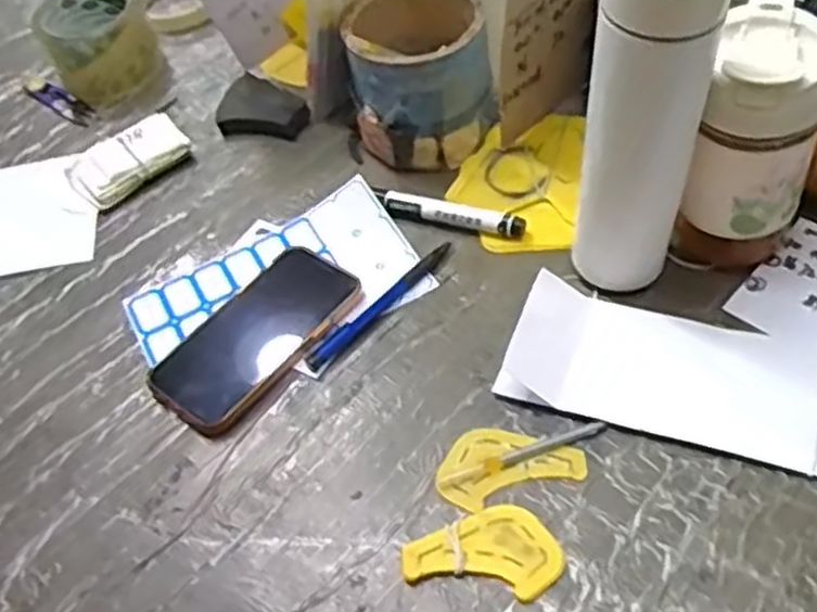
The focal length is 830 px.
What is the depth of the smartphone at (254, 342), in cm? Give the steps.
Edges: (174, 413), (337, 266)
Actual span across the line of sight: about 15.0 cm
Span in pixels = sqrt((337 - 174)^2 + (413 - 266)^2) = 219 px
Depth = focal length * actual span / span in pixels = 830 * 15.0 / 219 = 56.8 cm
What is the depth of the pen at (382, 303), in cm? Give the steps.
Edges: (308, 366), (451, 246)
Actual span across the line of sight: about 13.0 cm
Span in pixels = sqrt((451 - 308)^2 + (366 - 246)^2) = 187 px
Depth = focal length * actual span / span in pixels = 830 * 13.0 / 187 = 57.7 cm
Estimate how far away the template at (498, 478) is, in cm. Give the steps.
Edges: (435, 491), (579, 448)
Actual span across the line of sight: about 9.1 cm
Span in pixels = sqrt((579 - 435)^2 + (491 - 448)^2) = 150 px
Depth = focal length * actual span / span in pixels = 830 * 9.1 / 150 = 50.4 cm
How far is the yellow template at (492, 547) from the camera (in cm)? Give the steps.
Edges: (404, 544), (563, 572)
Actual span across the line of sight: about 9.0 cm
Span in pixels = sqrt((563 - 404)^2 + (572 - 544)^2) = 161 px
Depth = focal length * actual span / span in pixels = 830 * 9.0 / 161 = 46.4 cm
